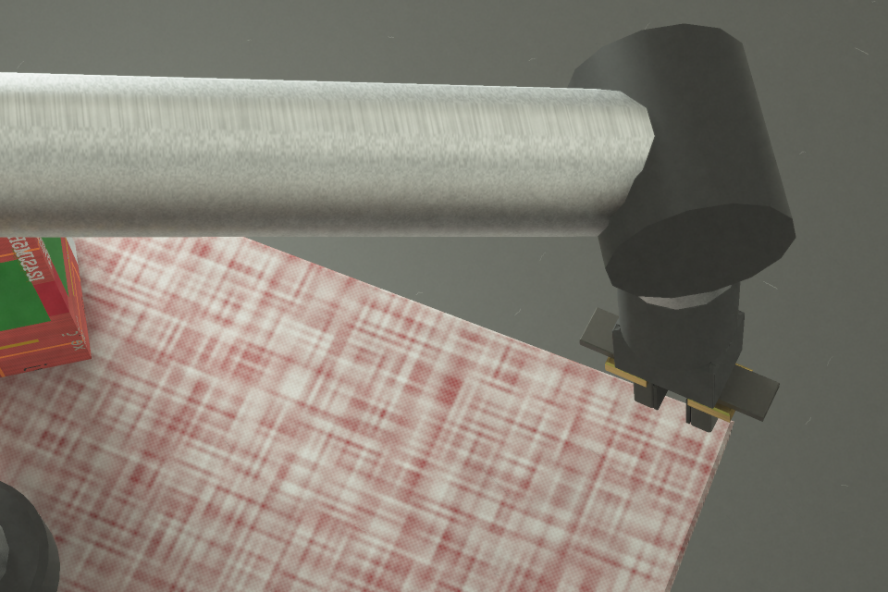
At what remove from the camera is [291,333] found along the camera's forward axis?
3.286ft

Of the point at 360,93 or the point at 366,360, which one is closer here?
the point at 360,93

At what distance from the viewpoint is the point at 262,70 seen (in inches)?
75.82

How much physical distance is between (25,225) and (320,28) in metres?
1.391

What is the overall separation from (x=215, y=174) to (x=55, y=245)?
37.3 cm

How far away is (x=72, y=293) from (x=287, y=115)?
404mm

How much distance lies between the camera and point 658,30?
65.8 cm

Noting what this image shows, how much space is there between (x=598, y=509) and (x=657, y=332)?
0.222 meters

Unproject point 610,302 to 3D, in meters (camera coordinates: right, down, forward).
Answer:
(0.165, 0.006, 1.796)

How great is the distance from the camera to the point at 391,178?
24.02 inches

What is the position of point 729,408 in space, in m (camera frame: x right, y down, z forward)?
(0.130, 0.051, 0.832)

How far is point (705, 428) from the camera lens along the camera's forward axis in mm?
874

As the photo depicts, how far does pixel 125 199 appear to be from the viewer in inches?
22.99

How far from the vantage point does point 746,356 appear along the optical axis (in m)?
1.767

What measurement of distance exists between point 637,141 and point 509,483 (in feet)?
1.172

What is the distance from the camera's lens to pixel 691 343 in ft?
2.488

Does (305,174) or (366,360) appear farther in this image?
(366,360)

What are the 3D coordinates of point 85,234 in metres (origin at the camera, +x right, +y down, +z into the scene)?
(-0.118, -0.020, 0.597)

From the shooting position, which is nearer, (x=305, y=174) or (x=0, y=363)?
(x=305, y=174)

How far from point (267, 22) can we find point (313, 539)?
1.095 metres

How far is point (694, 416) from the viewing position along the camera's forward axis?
867 mm
